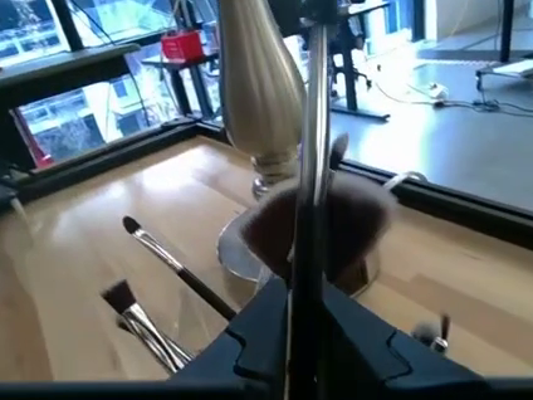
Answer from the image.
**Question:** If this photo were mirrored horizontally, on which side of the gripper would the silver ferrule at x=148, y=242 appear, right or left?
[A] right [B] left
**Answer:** A

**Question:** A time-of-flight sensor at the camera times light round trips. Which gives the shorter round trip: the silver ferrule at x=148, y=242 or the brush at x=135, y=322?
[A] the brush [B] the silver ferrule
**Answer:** A

